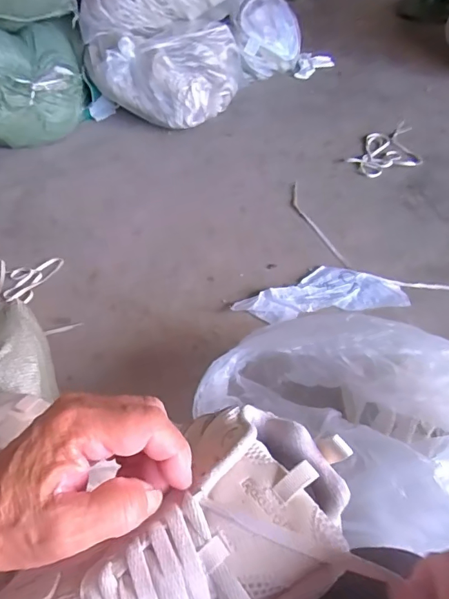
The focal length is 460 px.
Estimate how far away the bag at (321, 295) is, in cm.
89.0
